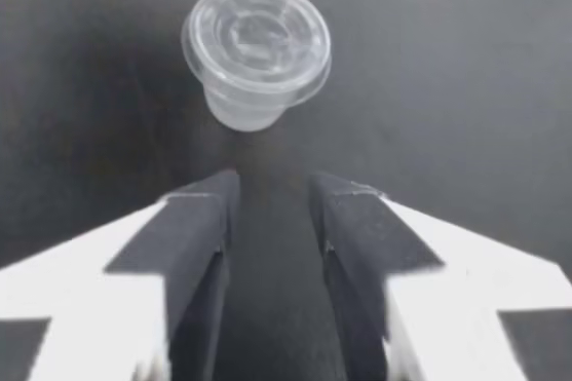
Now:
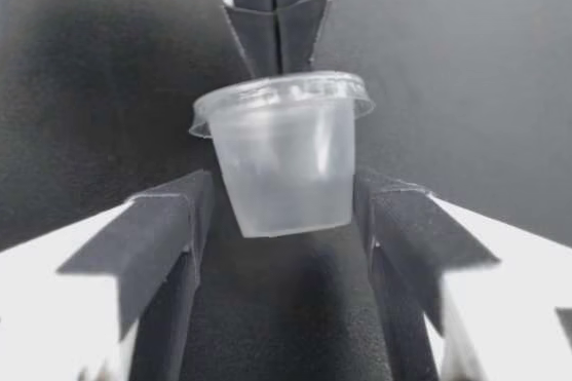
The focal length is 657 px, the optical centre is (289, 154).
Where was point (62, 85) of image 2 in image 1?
[79, 29]
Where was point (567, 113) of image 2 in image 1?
[486, 40]
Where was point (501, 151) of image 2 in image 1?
[433, 70]
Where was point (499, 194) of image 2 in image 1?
[432, 101]
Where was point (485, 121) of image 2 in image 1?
[419, 48]
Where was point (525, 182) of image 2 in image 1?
[453, 92]
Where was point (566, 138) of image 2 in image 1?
[486, 58]
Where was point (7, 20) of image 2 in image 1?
out of view
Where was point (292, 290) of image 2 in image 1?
[269, 174]
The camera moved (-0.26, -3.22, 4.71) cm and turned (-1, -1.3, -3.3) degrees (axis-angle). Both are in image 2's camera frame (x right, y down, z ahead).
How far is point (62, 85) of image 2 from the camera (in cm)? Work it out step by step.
Match in image 1: (79, 29)
Lens distortion: small
With the camera's turn undone = (79, 29) rotated by (1, 1.3, 3.3) degrees = (102, 7)
Disparity in y = 7 - 85 = -78 px
Pixels from centre = 7 - 154 = -147 px
Depth = (focal length * move down - pixels from centre * move ahead) / disparity = (657 * (-3.22) - (-147) * 4.71) / (-78) = (-2115.54 - (-692.37)) / (-78) = -1423.17 / (-78) = 18.2 cm
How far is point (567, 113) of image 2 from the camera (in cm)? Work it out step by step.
Match in image 1: (486, 40)
Lens distortion: small
With the camera's turn undone = (486, 40) rotated by (1, 1.3, 3.3) degrees = (510, 39)
Disparity in y = 39 - 113 = -74 px
Pixels from centre = 39 - 154 = -115 px
Depth = (focal length * move down - pixels from centre * move ahead) / disparity = (657 * (-3.22) - (-115) * 4.71) / (-74) = (-2115.54 - (-541.65)) / (-74) = -1573.89 / (-74) = 21.3 cm
